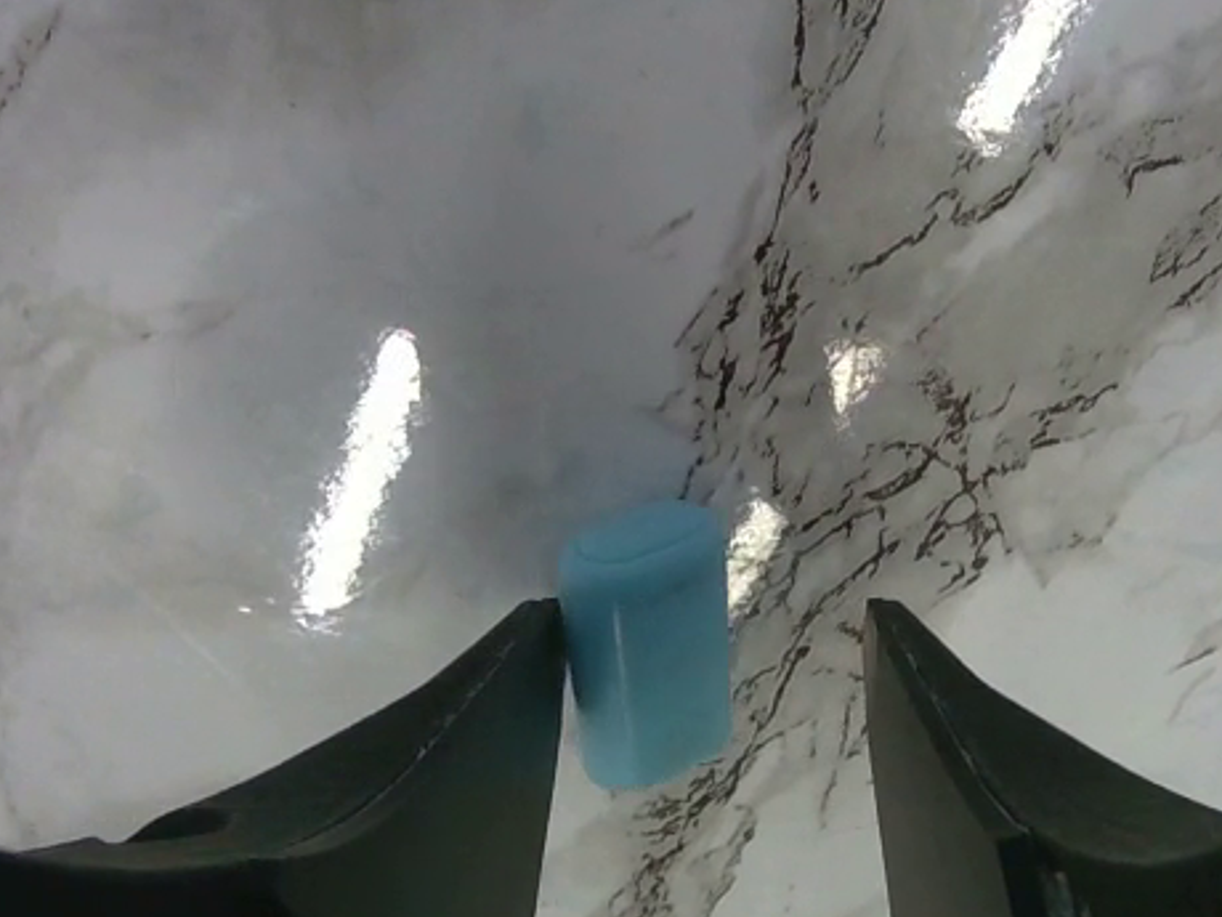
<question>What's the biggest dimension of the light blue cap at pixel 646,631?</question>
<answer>About 0.040 m.</answer>
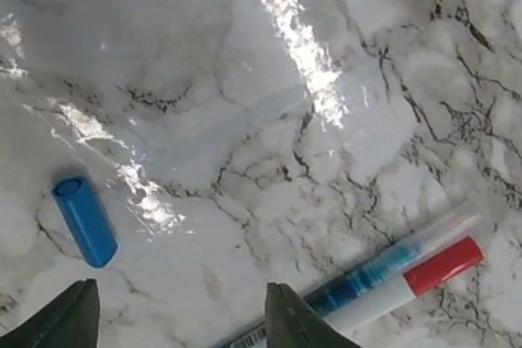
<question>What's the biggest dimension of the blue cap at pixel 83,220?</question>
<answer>About 0.032 m.</answer>
